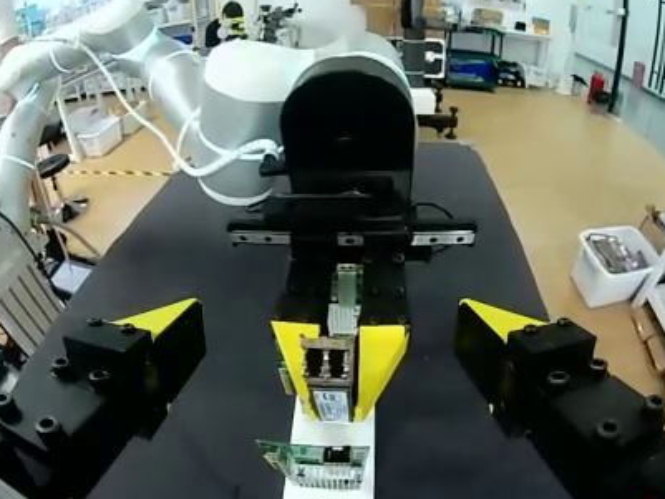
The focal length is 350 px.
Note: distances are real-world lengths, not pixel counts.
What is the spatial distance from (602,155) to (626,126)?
3.620 ft

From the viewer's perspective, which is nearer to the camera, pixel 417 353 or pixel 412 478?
pixel 412 478

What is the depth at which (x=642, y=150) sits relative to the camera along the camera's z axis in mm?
2167

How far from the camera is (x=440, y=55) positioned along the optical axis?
285.5cm

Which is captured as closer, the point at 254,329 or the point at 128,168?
the point at 254,329

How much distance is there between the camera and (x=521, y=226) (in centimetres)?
163.3

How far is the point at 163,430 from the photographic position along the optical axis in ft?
1.020

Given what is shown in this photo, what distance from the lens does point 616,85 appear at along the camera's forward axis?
2.687 m

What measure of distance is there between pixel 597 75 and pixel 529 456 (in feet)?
14.561

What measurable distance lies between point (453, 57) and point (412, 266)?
363.2 cm

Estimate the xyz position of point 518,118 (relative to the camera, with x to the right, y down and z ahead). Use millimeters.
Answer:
(1679, -1119, 2676)

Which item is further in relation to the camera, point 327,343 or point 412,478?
point 412,478

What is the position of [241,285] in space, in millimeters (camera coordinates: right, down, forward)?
(-126, 53, 476)

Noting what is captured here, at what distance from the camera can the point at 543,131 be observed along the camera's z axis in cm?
247.3

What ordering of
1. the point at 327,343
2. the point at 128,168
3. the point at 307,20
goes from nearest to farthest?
the point at 327,343 < the point at 128,168 < the point at 307,20

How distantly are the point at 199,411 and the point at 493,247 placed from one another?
1.486ft

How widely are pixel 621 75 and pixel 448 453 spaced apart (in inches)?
176.87

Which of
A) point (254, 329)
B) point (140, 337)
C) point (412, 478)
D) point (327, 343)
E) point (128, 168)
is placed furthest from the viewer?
point (128, 168)

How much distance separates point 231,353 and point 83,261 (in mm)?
1074

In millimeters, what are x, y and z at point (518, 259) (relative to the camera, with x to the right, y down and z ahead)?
(272, 24, 468)

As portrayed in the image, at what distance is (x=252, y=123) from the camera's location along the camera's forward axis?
298mm

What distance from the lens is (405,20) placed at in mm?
2085

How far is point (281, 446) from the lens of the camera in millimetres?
179
